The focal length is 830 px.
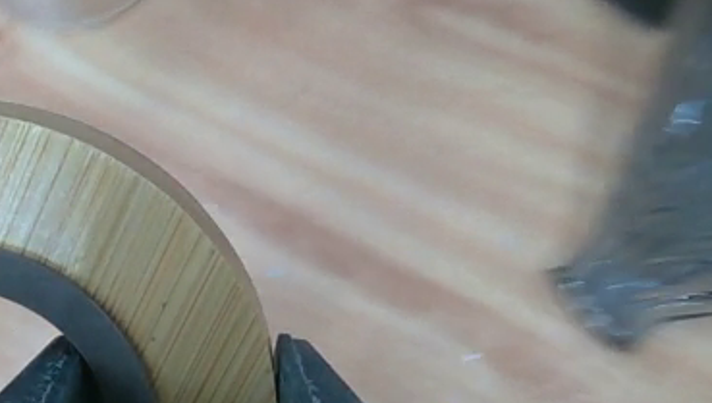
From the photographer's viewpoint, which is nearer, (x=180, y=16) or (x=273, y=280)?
(x=273, y=280)

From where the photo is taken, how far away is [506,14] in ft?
1.002

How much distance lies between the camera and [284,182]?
0.289m

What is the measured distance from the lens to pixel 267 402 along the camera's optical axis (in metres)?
0.128

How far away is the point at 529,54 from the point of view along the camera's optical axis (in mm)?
301

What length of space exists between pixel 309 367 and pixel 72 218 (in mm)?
42

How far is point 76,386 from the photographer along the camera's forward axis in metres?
0.115

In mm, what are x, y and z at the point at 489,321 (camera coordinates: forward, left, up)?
(274, -40, -38)

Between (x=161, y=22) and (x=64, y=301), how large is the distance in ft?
0.681

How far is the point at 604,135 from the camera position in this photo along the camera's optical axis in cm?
29.2

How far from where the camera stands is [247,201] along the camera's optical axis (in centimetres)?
28.7

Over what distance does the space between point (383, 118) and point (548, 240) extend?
67 mm

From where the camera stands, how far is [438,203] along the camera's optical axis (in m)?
0.286

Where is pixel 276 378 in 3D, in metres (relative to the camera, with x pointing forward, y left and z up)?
(0.126, 0.012, -0.027)

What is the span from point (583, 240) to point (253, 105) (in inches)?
4.63

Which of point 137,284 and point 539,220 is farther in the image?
point 539,220

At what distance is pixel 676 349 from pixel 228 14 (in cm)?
18.6

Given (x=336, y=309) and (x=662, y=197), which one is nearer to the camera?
(x=662, y=197)

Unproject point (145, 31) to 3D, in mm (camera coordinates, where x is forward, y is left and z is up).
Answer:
(308, 79, 64)

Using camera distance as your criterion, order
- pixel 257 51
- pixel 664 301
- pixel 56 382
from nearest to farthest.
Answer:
pixel 56 382 → pixel 664 301 → pixel 257 51

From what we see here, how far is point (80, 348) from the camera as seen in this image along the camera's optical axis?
0.400ft

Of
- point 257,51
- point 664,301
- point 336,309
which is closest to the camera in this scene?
point 664,301

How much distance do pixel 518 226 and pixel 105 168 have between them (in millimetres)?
186
